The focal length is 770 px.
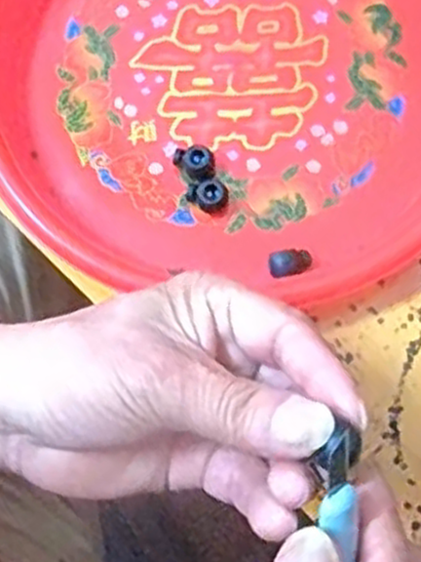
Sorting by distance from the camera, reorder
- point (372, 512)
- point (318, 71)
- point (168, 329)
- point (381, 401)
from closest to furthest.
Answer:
point (372, 512)
point (168, 329)
point (381, 401)
point (318, 71)

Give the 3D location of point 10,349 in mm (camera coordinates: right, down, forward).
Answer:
(-72, 25, 276)

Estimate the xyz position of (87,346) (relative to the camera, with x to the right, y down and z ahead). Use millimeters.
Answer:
(-42, 22, 259)

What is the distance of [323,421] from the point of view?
233 millimetres

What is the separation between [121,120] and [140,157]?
0.073ft

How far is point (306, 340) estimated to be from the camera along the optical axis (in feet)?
0.85

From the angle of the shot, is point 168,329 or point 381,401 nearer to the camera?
point 168,329

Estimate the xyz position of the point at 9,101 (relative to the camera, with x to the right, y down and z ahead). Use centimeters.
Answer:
(-9.8, -8.7, 37.0)

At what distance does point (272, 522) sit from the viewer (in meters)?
0.25

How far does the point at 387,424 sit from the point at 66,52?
24.0 centimetres

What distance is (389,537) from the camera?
0.24 metres

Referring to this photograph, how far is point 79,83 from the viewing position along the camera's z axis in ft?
1.26

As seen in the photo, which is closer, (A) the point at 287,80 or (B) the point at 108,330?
(B) the point at 108,330

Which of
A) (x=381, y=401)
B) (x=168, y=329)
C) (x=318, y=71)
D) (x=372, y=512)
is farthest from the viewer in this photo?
(x=318, y=71)

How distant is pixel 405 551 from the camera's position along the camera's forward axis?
0.784 ft

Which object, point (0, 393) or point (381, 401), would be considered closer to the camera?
point (0, 393)

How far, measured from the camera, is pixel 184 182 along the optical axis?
0.37 meters

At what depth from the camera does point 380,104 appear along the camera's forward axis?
1.246 ft

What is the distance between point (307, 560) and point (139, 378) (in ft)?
0.24

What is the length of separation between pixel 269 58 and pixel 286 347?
18.5 cm

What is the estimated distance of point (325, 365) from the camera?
0.25m

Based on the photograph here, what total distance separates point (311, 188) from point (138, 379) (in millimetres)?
157
